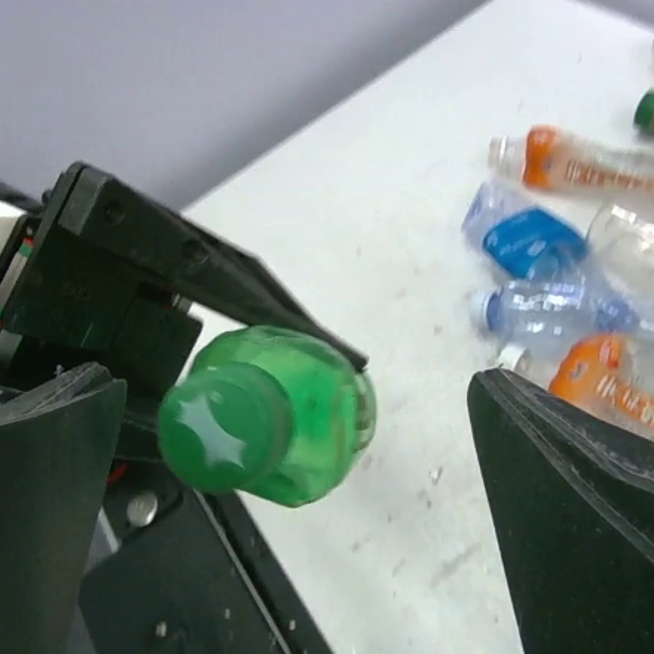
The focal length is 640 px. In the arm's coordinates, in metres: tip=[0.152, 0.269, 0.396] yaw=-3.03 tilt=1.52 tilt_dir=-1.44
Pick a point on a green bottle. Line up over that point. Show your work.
Green bottle: at (270, 410)
Going straight down, the gripper lands at: (468, 644)
Gap right in the image ≈ -0.009 m
Gap up in the image ≈ -0.004 m
Image right, in the arm's axes = (cos(yaw), sin(yaw)) = (cos(-3.03), sin(-3.03)) = (-0.994, -0.111)
Image up, in the arm's axes = (-sin(yaw), cos(yaw)) = (0.111, -0.994)
Move = gap right · image right + gap up · image up = -0.009 · (-0.994, -0.111) + (-0.004) · (0.111, -0.994) = (0.009, 0.005) m
Target = tip + move = (0.152, 0.269) + (0.009, 0.005) = (0.161, 0.274) m
Distance to move = √(0.009² + 0.005²) = 0.010 m
Already lined up (within 0.02 m)? 0.010 < 0.02, so yes
